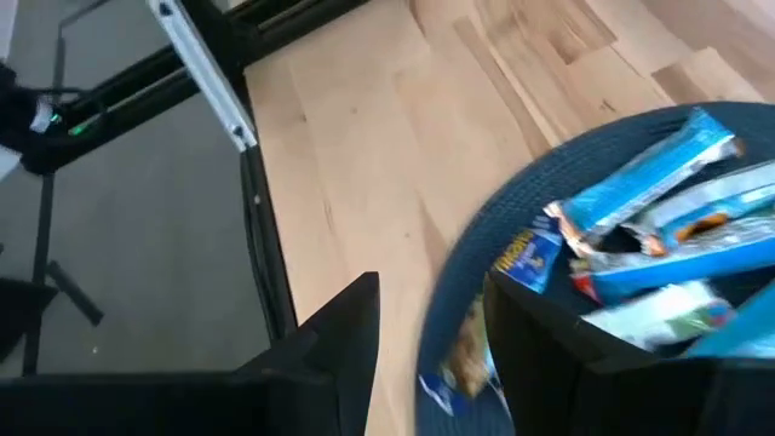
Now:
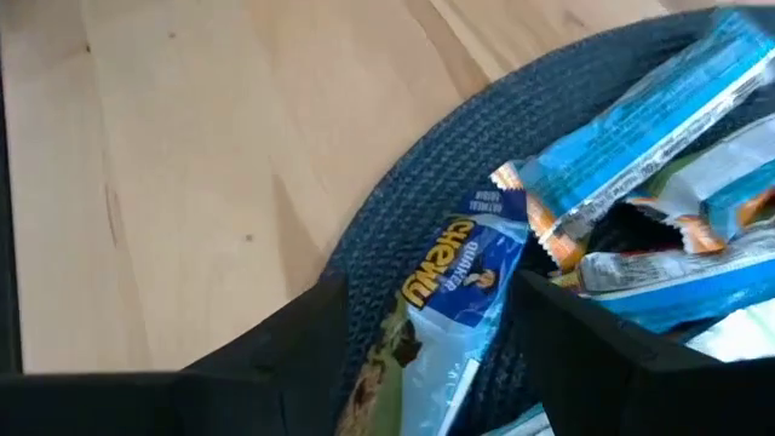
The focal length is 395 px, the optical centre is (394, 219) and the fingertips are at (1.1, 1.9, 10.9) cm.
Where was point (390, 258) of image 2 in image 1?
[487, 250]
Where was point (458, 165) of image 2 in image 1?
[528, 199]
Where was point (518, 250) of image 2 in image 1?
[557, 249]
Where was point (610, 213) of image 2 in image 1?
[613, 231]
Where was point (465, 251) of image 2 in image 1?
[528, 248]
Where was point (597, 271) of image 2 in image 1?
[596, 261]
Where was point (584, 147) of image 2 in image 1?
[599, 194]
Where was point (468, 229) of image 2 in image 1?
[530, 237]
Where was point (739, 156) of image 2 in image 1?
[684, 204]
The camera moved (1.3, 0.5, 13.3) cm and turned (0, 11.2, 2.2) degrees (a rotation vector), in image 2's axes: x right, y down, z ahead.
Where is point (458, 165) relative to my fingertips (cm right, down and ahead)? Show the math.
Match in image 1: (528, 199)
Lens distortion: small
Corrected for the turn = (528, 199) rotated by (0, -11.2, -2.2) degrees = (445, 196)
Disparity in y = 196 − 165 = 31 px
Pixels from centre = 196 − 219 = -23 px
Depth = (focal length × move down − pixels from centre × move ahead) ÷ disparity = (395 × 0.5 − (-23) × 13.3) ÷ 31 = (197.5 − (-305.9)) ÷ 31 = 503.4 ÷ 31 = 16.2 cm
Right of the camera = (x − centre x) × depth ÷ focal length = (458 − 394) × 16.2 ÷ 395 = 2.6 cm
Down from the camera = (y − centre y) × depth ÷ focal length = (165 − 219) × 16.2 ÷ 395 = -2.2 cm
Offset = (right, down, depth) − fingertips = (2.6, -2.2, 16.2) − (1.1, 1.9, 10.9) = (1.5, -4.1, 5.3) cm
If I closed now, would that point be between the fingertips? no
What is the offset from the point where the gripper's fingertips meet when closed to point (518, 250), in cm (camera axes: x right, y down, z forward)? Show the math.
Match in image 1: (557, 249)
Lens distortion: small
Corrected for the turn = (557, 249) rotated by (0, -11.2, -2.2) degrees = (473, 243)
Disparity in x = 473 − 518 = -45 px
Pixels from centre = 473 − 394 = 79 px
Depth = (focal length × move right − pixels from centre × move ahead) ÷ disparity = (395 × 1.3 − 79 × 13.3) ÷ (-45) = (513.5 − 1050.7) ÷ (-45) = -537.2 ÷ (-45) = 11.9 cm
Right of the camera = (x − centre x) × depth ÷ focal length = (518 − 394) × 11.9 ÷ 395 = 3.7 cm
Down from the camera = (y − centre y) × depth ÷ focal length = (250 − 219) × 11.9 ÷ 395 = 0.9 cm
Offset = (right, down, depth) − fingertips = (3.7, 0.9, 11.9) − (1.1, 1.9, 10.9) = (2.6, -1.0, 1.0) cm
If I closed now, would that point be between the fingertips? maybe
